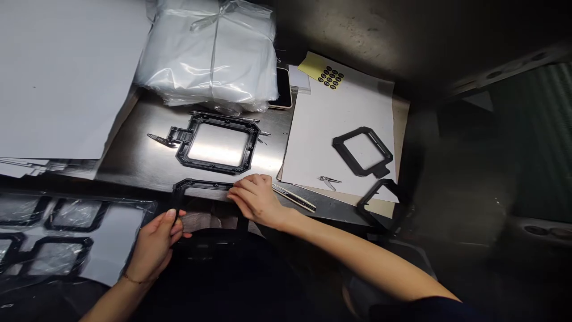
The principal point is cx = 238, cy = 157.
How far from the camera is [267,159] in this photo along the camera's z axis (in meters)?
0.30

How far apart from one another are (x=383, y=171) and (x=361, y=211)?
14.3 cm

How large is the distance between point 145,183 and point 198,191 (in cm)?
9.3

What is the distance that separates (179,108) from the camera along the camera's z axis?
28.9 cm

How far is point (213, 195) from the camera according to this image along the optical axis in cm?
26.6

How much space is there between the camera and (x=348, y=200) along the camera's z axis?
324mm

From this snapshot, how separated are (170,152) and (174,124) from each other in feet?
0.25

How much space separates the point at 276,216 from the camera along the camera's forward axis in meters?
0.20

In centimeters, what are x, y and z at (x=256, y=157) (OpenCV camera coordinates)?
(3.8, -0.1, 30.2)

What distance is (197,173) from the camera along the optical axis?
26.8 cm

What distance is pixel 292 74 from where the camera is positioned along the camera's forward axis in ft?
1.22

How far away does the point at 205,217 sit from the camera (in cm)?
49.1

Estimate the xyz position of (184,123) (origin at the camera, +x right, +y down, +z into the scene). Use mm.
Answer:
(-108, -90, 277)

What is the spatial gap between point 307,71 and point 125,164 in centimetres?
52.5

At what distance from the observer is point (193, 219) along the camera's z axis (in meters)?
0.51

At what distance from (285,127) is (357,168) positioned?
0.22m

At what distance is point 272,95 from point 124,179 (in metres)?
0.34

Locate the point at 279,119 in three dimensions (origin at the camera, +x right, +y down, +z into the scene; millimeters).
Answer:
(95, -122, 335)
